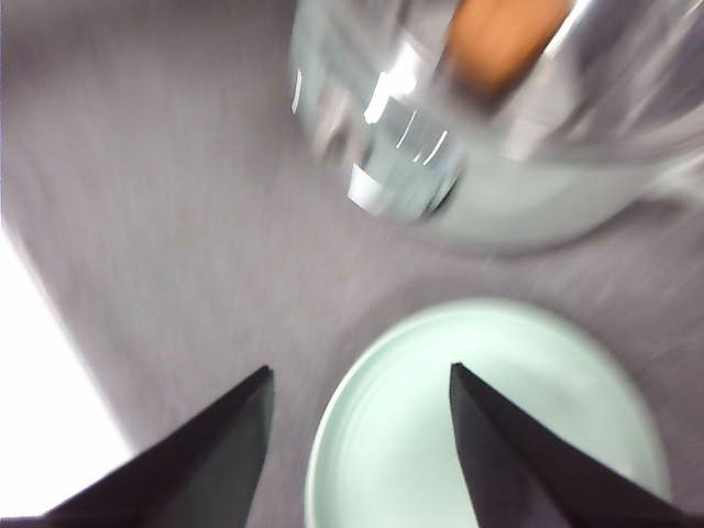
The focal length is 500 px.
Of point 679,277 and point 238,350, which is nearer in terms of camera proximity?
point 238,350

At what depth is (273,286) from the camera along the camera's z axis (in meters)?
0.31

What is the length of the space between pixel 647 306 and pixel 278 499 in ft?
0.86

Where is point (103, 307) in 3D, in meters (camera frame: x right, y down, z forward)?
(-0.154, 0.027, 0.298)

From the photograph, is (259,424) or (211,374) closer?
(259,424)

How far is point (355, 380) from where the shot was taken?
11.08 inches

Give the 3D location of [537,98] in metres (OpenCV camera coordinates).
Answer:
(0.110, -0.103, 0.313)

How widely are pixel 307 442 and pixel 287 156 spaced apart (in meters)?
0.18

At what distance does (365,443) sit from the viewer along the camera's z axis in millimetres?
286

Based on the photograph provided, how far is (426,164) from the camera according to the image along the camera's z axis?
227 mm

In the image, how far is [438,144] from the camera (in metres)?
0.22

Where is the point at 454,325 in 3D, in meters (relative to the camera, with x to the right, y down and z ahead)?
(0.056, 0.038, 0.299)

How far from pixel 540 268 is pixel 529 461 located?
0.870 ft

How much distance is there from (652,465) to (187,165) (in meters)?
0.33

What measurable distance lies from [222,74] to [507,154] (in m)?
0.22

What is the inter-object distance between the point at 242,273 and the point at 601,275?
9.22 inches

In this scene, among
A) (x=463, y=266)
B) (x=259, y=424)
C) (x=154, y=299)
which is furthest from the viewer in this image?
(x=463, y=266)

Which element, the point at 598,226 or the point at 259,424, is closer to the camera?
the point at 259,424

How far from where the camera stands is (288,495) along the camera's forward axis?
0.923 feet

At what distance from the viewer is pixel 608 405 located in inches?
11.62

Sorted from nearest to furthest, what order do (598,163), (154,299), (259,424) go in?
(259,424) < (598,163) < (154,299)

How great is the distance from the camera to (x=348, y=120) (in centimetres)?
22.9

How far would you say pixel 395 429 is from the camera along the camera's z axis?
0.952 feet
